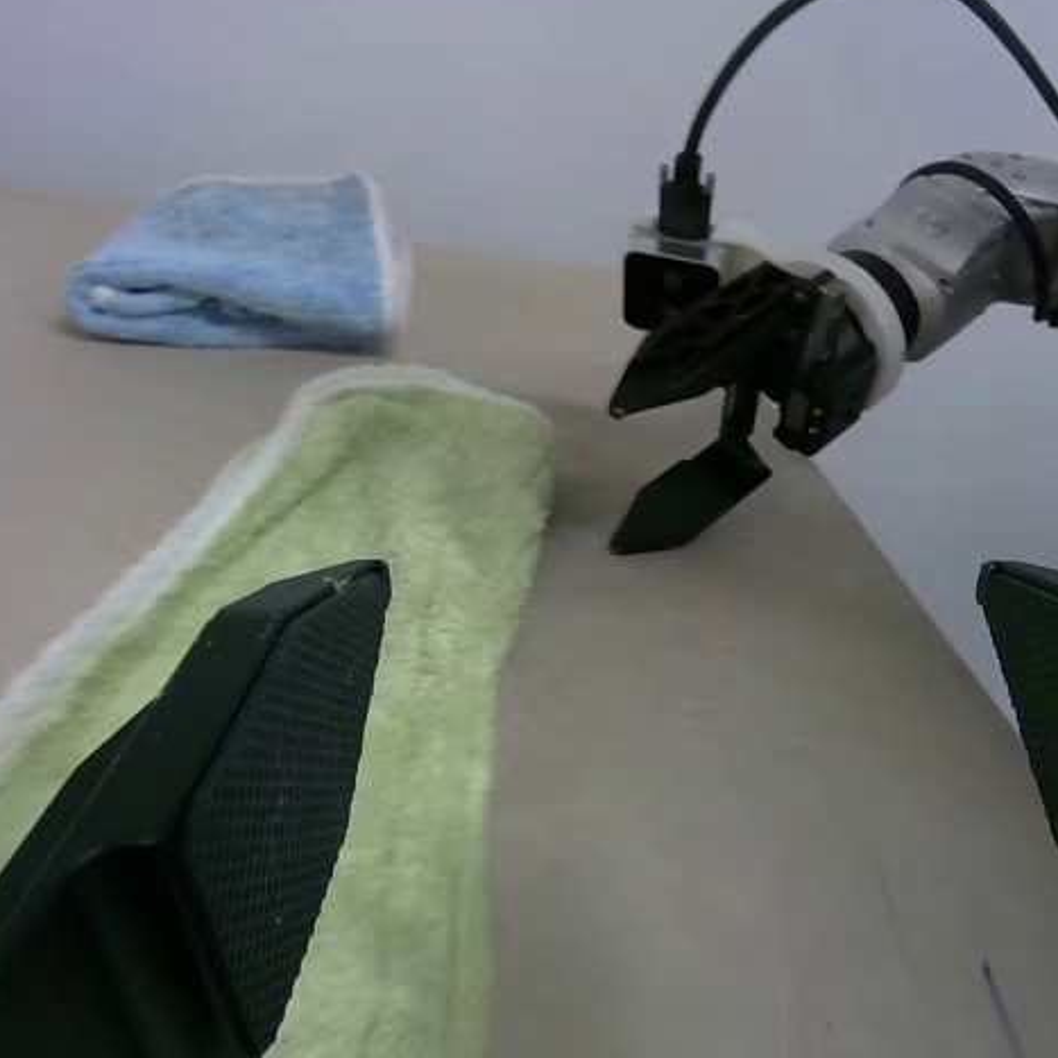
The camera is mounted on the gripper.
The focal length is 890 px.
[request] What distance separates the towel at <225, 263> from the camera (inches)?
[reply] I'd say 15.0 inches.
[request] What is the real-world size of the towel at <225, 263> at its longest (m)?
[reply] Maybe 0.139 metres.
